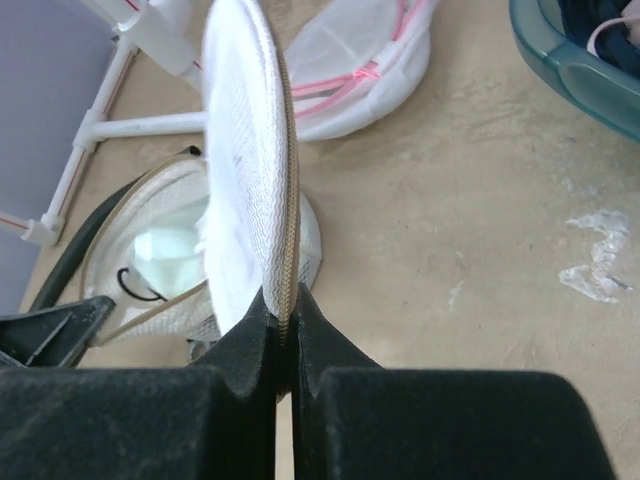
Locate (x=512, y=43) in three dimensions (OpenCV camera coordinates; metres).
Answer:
(0.154, -0.158, 0.361)

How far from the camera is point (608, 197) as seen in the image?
0.286 meters

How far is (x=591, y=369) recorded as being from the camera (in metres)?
0.258

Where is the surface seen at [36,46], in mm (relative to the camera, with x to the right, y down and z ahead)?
(-499, -341, 728)

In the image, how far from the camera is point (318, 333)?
0.318ft

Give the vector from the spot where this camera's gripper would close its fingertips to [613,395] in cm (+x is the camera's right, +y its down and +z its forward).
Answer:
(17.5, 6.9, 10.0)

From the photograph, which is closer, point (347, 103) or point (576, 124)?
point (576, 124)

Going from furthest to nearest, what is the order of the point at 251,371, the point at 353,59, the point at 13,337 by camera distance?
the point at 353,59
the point at 13,337
the point at 251,371

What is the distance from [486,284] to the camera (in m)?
0.306

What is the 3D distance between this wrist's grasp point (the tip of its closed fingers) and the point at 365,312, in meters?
0.205

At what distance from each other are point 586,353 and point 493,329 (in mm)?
52

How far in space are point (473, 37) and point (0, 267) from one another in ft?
2.439

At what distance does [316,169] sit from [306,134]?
0.155 ft

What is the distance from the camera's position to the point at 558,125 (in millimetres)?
318

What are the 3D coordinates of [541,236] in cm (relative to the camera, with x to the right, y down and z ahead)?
(14.6, -0.2, 29.8)

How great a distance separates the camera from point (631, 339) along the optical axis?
254 millimetres

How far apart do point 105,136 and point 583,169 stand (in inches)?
25.07

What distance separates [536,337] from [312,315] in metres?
0.221

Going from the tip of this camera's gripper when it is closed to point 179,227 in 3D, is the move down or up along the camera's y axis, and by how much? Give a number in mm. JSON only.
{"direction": "up", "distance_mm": 27}

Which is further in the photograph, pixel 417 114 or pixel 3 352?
pixel 417 114

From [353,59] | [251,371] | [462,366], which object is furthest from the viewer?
[353,59]

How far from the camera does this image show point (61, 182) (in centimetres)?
65.7

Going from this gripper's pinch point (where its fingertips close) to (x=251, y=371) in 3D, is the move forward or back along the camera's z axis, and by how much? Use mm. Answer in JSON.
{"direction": "back", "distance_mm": 74}

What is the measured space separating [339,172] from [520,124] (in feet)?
0.498

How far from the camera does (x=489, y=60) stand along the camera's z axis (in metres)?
0.366

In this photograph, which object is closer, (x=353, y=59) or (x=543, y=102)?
(x=543, y=102)

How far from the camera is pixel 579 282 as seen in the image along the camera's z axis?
0.278 metres
